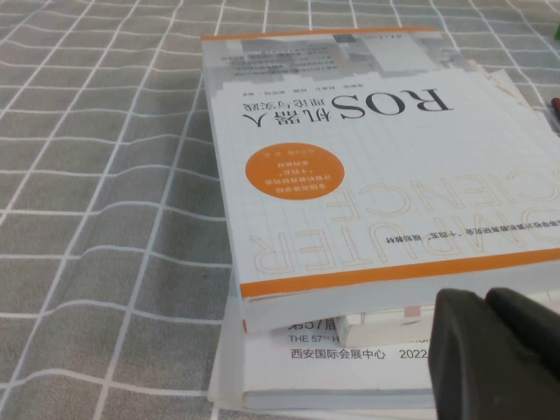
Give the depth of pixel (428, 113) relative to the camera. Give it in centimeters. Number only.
31.9
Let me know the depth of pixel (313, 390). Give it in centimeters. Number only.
23.0
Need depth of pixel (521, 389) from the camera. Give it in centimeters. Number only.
7.2
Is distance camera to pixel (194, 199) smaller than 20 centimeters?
No
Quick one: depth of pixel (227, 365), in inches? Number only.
9.5
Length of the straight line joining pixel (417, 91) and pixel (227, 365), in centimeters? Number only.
21.1
